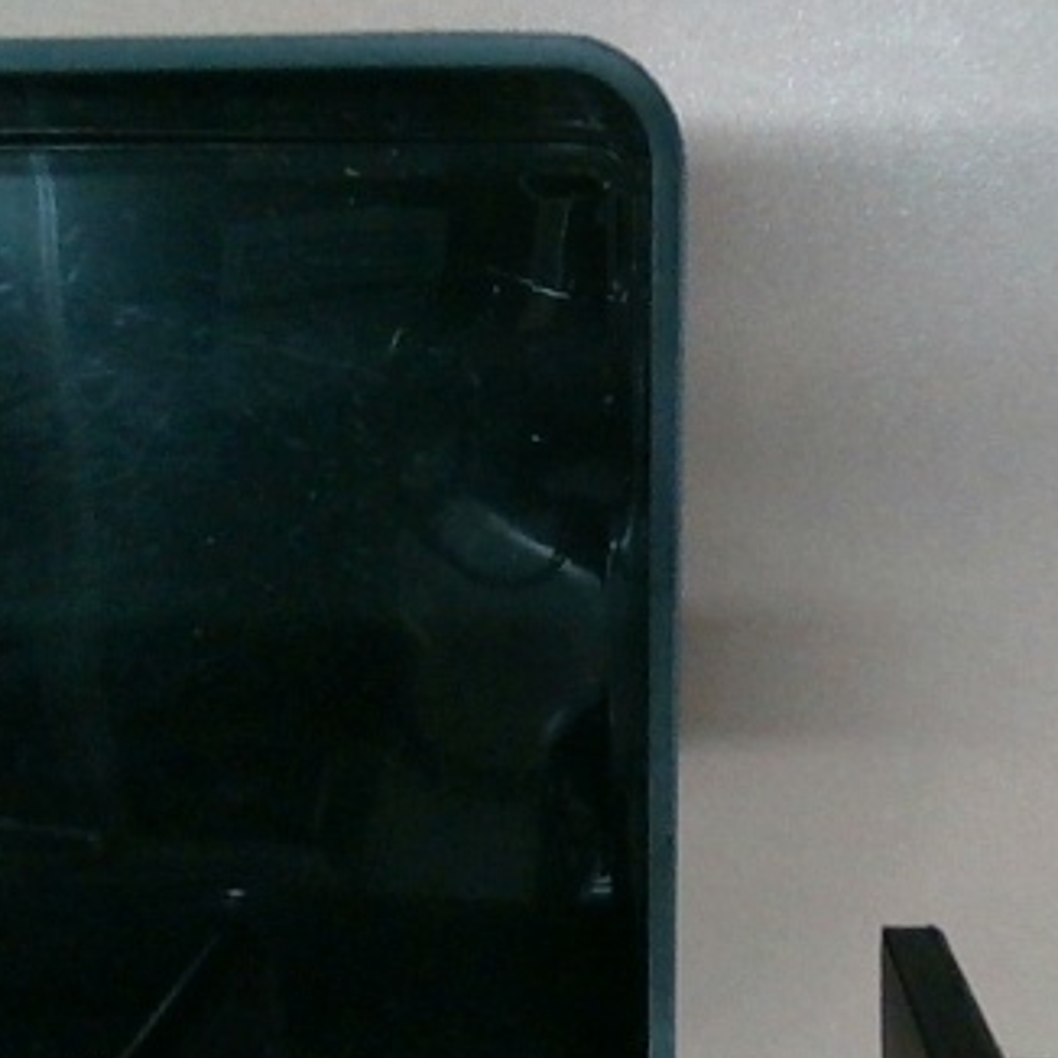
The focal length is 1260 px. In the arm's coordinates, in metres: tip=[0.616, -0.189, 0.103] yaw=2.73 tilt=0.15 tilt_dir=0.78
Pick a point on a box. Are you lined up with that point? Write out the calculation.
Box: pixel (144, 439)
Spot straight below the gripper: (626, 694)
Error right in the image ≈ -0.093 m
Error up in the image ≈ 0.052 m
Image right, in the arm's axes = (cos(yaw), sin(yaw)) = (cos(2.73), sin(2.73)) = (-0.916, 0.400)
Image up, in the arm's axes = (-sin(yaw), cos(yaw)) = (-0.400, -0.916)
Move = error right * image right + error up * image up = -0.093 * (-0.916, 0.400) + 0.052 * (-0.400, -0.916) = (0.064, -0.085) m
Goal = tip + move = (0.616, -0.189) + (0.064, -0.085) = (0.680, -0.274) m
Length of the move = sqrt(0.064^2 + (-0.085)^2) = 0.106 m
Lined up (within 0.02 m)? 0.106 >= 0.02, so no
